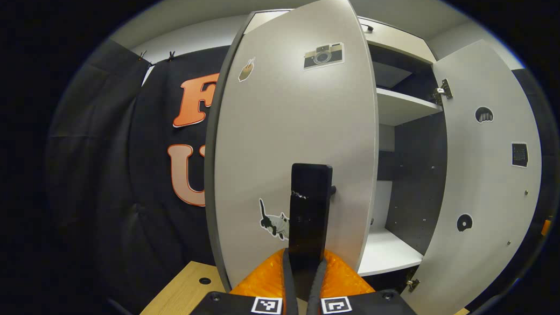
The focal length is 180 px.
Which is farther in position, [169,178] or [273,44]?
[169,178]

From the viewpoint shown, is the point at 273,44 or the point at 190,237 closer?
the point at 273,44

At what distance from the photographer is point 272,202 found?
14.0 centimetres

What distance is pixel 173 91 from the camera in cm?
29.2

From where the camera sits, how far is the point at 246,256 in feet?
0.50

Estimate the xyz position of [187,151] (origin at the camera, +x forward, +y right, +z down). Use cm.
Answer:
(29.4, -17.5, -1.7)

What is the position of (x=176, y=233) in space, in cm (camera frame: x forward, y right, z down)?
(29.5, -23.5, 18.1)

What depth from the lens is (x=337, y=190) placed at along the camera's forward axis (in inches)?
4.61

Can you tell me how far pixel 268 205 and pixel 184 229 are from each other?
277 millimetres

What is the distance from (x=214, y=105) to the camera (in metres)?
0.16

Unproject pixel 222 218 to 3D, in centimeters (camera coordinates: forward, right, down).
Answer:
(15.9, -6.0, 6.8)

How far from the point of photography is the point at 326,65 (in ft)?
0.42

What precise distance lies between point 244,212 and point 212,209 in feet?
0.13

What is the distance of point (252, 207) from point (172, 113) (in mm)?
288

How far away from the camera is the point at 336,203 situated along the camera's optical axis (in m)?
0.12

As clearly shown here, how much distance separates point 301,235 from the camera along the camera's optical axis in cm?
10.3

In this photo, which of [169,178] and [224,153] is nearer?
[224,153]

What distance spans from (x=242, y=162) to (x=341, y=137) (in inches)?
3.44

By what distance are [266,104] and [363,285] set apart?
167mm

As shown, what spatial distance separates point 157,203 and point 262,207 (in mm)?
296

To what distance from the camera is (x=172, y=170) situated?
0.29 m
